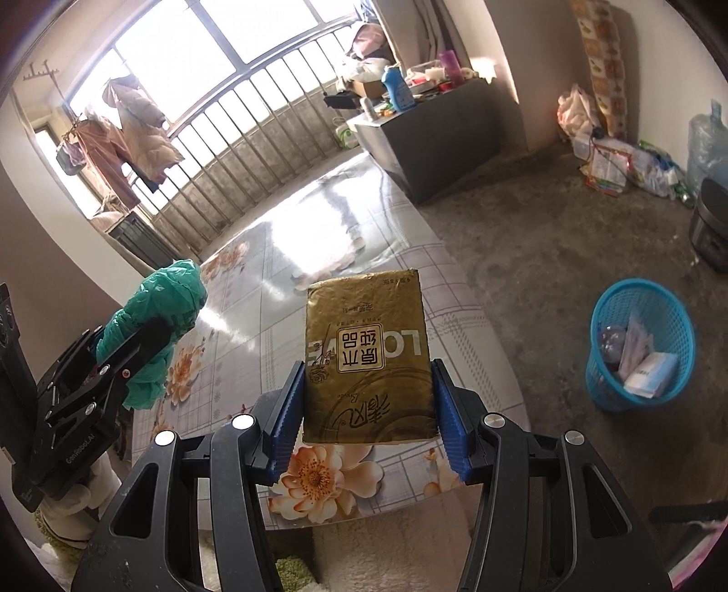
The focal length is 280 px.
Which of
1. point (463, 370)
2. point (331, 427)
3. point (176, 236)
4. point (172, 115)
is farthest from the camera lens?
point (176, 236)

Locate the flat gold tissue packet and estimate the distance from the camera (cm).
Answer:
(367, 360), 11.1 cm

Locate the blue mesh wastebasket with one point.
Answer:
[642, 346]

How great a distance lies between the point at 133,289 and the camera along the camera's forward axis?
1104 millimetres

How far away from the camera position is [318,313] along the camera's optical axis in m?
0.126

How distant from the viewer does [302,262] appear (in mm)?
394

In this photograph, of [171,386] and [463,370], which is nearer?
[463,370]

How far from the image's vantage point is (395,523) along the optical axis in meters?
0.213

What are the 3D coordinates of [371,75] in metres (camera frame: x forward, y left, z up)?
(1.142, 0.000, 1.206)

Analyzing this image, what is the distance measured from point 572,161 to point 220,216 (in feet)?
8.740

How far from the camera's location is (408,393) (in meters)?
0.104

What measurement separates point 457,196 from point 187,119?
7.088 ft

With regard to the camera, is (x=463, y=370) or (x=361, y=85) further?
(x=361, y=85)

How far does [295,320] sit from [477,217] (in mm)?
871

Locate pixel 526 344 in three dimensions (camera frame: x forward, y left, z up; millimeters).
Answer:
(641, -399, -110)

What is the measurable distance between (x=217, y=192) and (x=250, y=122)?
2.262 feet

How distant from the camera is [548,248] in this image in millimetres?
755

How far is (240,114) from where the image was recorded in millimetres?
1719

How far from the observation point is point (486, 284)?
799 millimetres
